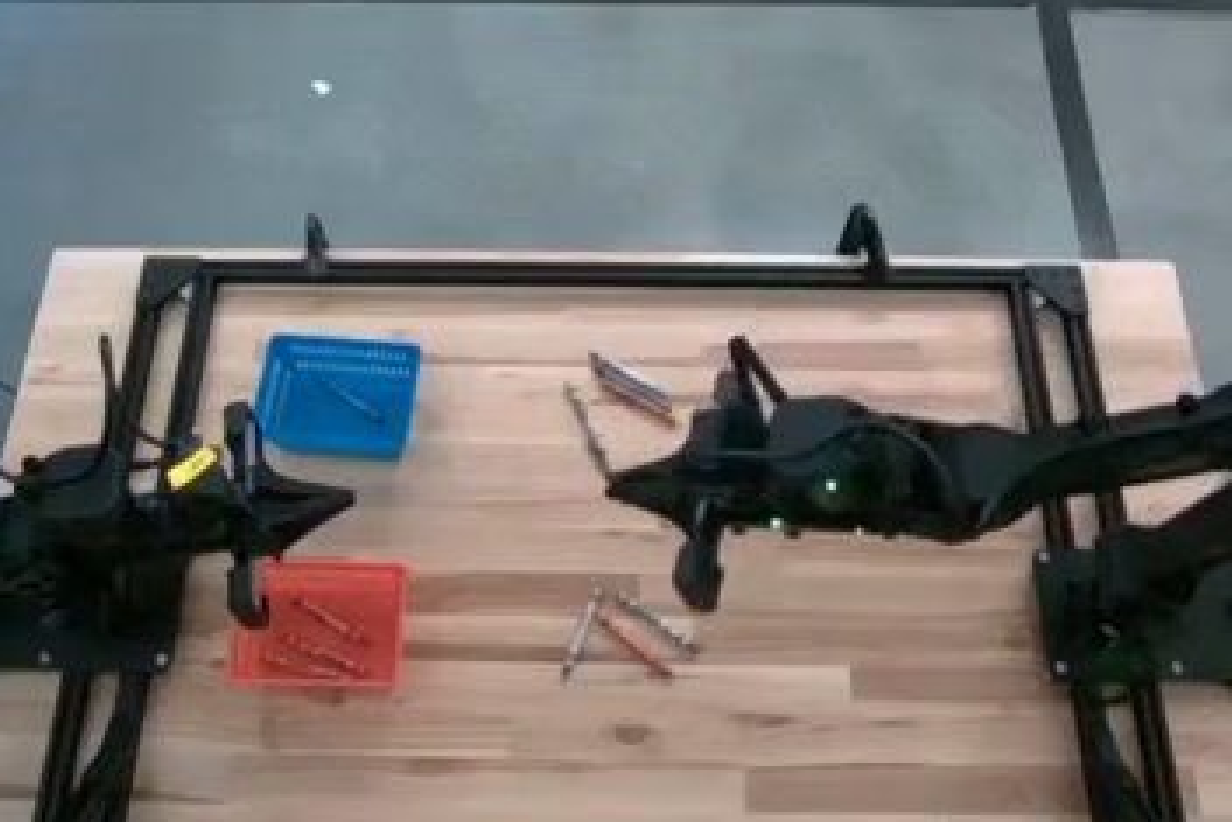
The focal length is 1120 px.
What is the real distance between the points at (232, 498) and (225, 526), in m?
0.056
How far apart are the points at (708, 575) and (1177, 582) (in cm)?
39.6
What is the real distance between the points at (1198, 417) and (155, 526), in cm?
73.4
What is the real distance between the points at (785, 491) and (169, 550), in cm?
47.5
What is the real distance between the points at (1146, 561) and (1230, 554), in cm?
7.0
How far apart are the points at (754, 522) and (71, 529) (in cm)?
49.2
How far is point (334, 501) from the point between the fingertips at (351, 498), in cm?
1.6
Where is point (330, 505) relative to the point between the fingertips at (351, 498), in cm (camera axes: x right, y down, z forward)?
-1.4, 0.5, -1.2
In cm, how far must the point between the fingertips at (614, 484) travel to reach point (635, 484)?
2.4
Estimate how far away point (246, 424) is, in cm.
89.5
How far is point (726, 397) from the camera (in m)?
0.836
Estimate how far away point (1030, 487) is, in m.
0.726
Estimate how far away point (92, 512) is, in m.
0.789
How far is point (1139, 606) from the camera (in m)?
0.900
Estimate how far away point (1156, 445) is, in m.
0.690
